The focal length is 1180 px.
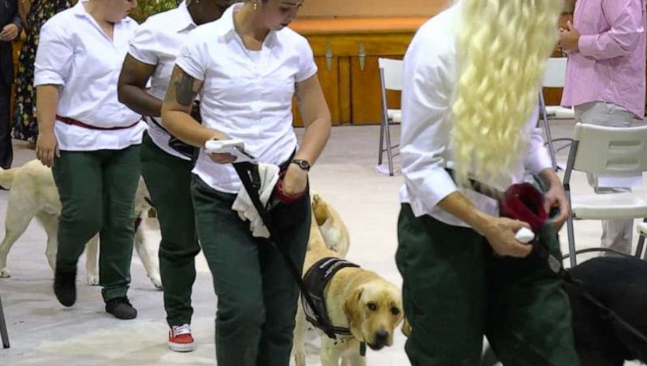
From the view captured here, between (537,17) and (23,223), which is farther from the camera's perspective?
(23,223)

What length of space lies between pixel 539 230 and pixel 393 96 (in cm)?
829

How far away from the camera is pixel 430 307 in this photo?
7.86 feet

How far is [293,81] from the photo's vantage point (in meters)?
3.12

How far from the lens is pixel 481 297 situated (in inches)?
95.2

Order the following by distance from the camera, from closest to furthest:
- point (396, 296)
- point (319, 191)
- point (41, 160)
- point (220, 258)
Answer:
point (220, 258), point (396, 296), point (41, 160), point (319, 191)

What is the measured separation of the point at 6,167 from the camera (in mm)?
7985

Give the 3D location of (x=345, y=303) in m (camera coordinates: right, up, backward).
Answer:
(0.07, -0.36, -3.57)

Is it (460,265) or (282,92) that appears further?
(282,92)

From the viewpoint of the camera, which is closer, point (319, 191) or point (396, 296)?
point (396, 296)

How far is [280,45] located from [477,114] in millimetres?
906

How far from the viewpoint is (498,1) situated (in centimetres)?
232

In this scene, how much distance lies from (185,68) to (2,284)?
269 centimetres

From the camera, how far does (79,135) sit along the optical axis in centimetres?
451

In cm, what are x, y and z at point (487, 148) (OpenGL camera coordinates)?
(33, 7, -235)

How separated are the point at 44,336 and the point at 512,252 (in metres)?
2.65

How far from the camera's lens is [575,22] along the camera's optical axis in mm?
5408

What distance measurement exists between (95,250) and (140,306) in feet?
1.78

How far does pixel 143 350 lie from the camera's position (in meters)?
4.30

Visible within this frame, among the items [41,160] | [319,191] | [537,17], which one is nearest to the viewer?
[537,17]

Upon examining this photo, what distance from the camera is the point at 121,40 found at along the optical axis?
4.57m

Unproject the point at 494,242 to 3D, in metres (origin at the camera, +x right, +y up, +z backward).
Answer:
(0.34, -0.12, -2.33)

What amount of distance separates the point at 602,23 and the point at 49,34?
242 centimetres
